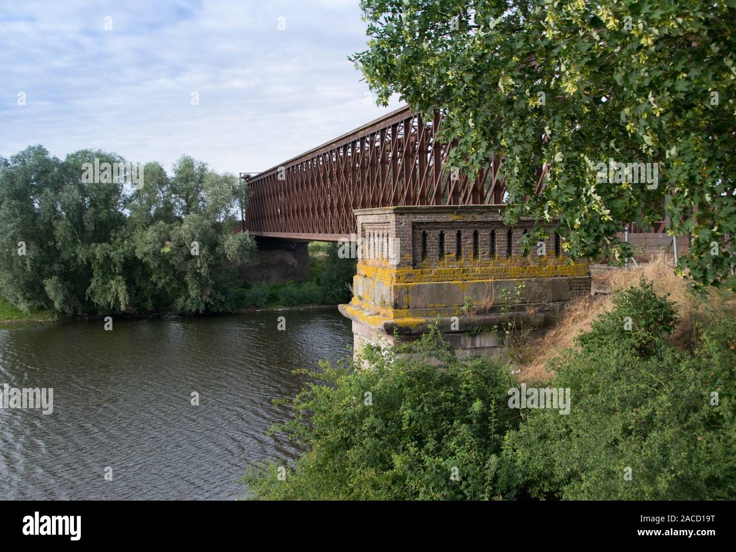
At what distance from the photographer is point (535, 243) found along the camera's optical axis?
8.66 m

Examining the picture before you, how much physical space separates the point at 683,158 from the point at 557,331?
4.37 m

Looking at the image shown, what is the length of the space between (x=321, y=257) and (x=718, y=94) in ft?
175

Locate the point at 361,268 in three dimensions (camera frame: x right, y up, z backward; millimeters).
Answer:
(-123, 129, -11055)

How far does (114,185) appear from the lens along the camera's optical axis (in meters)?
43.1

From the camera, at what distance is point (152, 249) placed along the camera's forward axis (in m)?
41.2

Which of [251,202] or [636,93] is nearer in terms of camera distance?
[636,93]

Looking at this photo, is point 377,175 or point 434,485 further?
point 377,175

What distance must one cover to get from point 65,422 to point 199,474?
22.8ft

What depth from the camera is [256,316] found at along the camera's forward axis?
142 feet

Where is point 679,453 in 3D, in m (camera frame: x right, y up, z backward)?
(2.83, -1.62, -5.65)

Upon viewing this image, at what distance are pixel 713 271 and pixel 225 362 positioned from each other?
23.6m

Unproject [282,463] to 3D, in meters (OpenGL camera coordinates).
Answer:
(-1.88, -4.13, -13.65)

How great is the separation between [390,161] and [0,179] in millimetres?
26944

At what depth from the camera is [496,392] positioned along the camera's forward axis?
8560mm

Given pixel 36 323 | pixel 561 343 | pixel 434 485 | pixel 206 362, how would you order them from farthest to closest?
pixel 36 323 → pixel 206 362 → pixel 561 343 → pixel 434 485

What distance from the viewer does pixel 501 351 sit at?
972cm

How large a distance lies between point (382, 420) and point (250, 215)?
5514 centimetres

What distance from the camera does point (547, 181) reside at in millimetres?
7751

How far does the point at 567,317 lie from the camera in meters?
10.00
